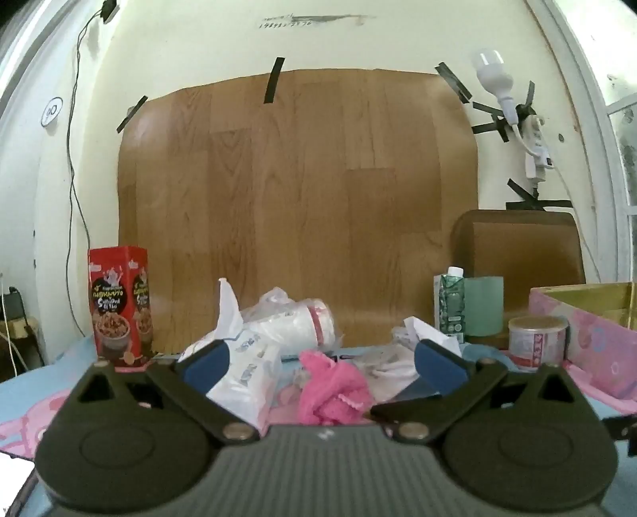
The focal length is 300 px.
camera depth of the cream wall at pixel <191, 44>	0.493 m
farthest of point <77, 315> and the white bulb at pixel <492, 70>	Point <77, 315>
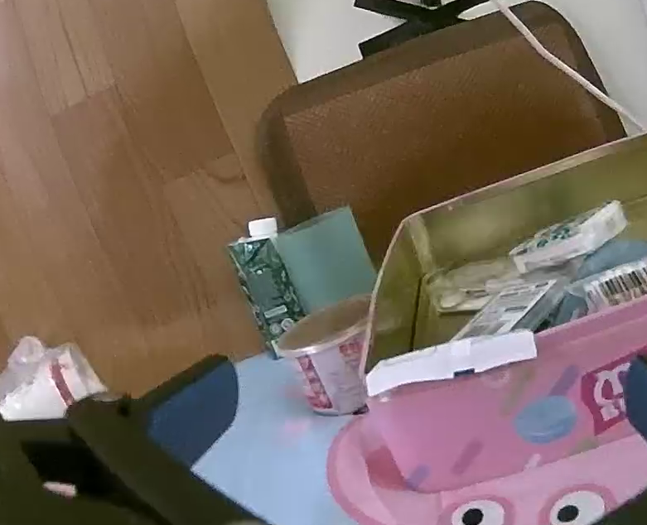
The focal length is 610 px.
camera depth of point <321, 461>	0.346 m
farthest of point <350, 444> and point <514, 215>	Point <514, 215>
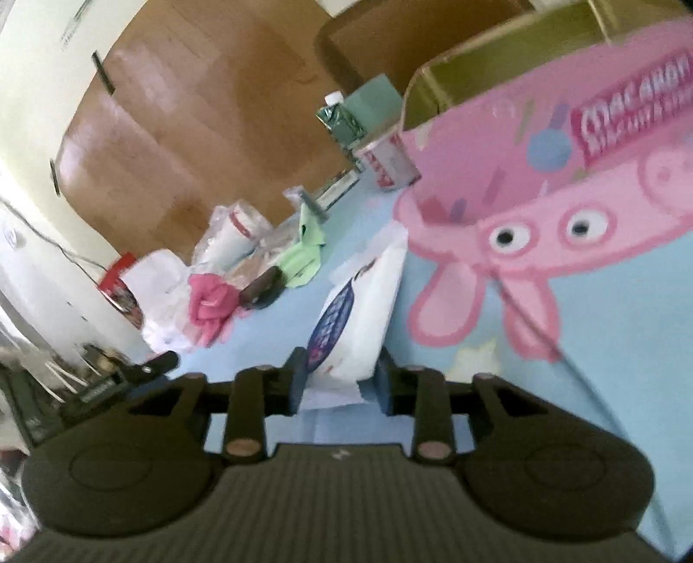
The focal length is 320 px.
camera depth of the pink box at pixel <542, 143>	0.135 m
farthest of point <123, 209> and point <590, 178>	Point <123, 209>
